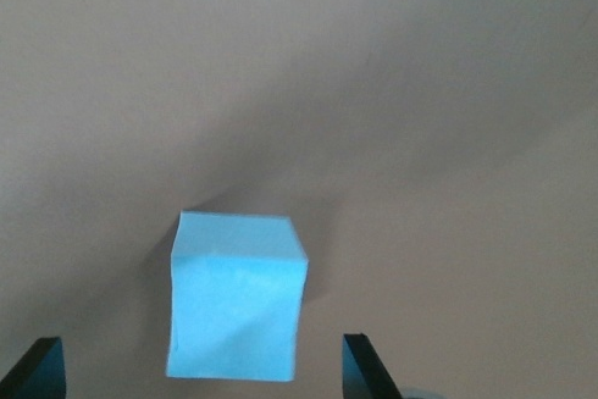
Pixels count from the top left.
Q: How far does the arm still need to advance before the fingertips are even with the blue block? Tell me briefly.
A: 1.0 inches ahead.
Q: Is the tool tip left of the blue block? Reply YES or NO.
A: YES
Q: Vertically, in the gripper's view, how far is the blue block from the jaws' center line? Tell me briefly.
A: Moving 0.7 inches up aligns it.
